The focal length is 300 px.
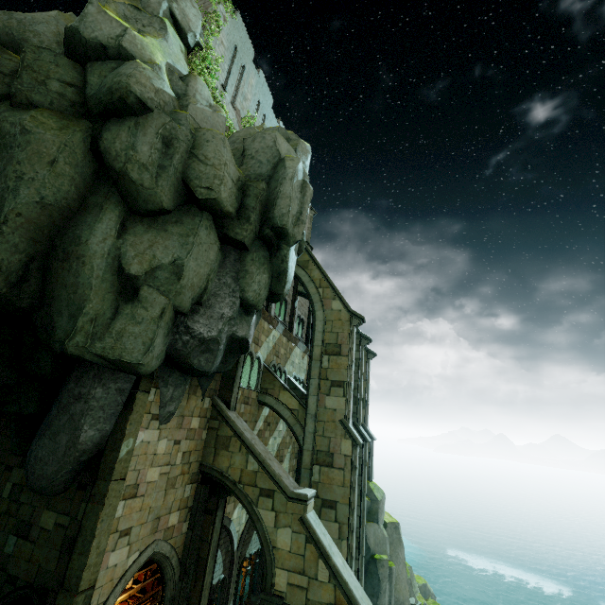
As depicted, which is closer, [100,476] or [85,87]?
[100,476]

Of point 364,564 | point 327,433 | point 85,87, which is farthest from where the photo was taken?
point 364,564

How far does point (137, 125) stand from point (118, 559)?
40.9ft

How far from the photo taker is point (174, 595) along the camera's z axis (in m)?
10.5

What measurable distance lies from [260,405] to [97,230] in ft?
39.3

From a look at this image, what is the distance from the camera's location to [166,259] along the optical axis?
9.24 metres

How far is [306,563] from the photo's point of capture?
970 cm

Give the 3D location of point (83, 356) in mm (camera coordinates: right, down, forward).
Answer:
(-5929, 1473, 8195)

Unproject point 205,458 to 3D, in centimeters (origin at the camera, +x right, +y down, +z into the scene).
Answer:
(-383, 618, 1195)

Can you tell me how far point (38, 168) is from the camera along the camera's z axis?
26.5ft

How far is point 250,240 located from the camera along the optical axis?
11.5m

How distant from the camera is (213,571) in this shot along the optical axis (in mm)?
11016

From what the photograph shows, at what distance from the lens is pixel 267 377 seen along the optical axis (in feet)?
55.8

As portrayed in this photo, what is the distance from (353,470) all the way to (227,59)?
22.2m

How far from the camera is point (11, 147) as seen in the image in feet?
26.9

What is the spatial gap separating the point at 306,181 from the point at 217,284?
595 centimetres

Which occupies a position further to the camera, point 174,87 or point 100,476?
point 174,87

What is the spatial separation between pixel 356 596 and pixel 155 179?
13875 mm

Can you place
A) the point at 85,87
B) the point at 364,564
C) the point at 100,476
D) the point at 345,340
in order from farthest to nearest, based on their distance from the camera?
the point at 364,564
the point at 345,340
the point at 85,87
the point at 100,476

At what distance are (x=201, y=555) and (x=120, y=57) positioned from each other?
55.5 ft

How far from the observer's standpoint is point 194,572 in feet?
35.3

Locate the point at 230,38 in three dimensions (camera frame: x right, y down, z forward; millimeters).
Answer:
(-4030, -14726, 16859)
